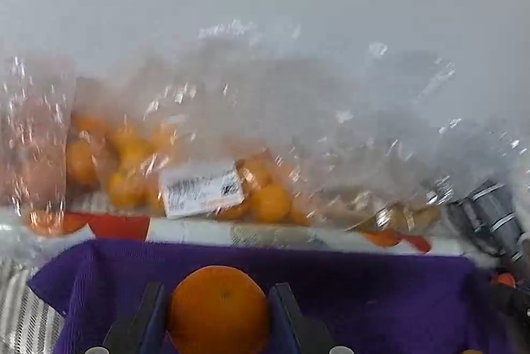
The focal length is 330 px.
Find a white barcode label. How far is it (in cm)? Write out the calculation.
Position in the image: (194, 187)
Opposite edges: (162, 195), (239, 179)
Span in the image = sqrt((239 - 162)^2 + (195 - 179)^2) = 79 px
True span ≈ 5.7 cm
Distance = focal length * true span / span in the image = 330 * 5.7 / 79 = 23.8 cm
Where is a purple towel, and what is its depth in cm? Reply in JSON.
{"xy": [409, 313], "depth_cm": 22.1}
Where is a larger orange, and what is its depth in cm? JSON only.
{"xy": [218, 323], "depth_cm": 10.4}
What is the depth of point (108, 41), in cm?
23.7
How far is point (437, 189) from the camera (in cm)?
24.5
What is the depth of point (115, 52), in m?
0.24
